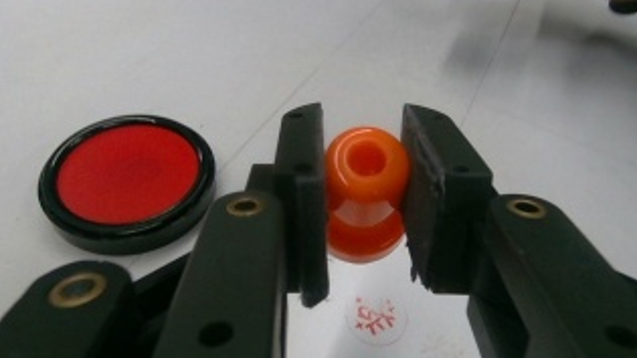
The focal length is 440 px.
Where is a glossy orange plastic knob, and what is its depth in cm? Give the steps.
Pixel: (365, 154)
Opposite edges: (368, 128), (368, 259)
Size in pixels = 259 - 128 = 131 px
Real size: about 3.1 cm
Depth = focal length * real size / size in pixels = 440 * 3.1 / 131 = 10.4 cm
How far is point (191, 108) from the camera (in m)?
0.229
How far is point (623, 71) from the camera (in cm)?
31.3
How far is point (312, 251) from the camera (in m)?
0.083
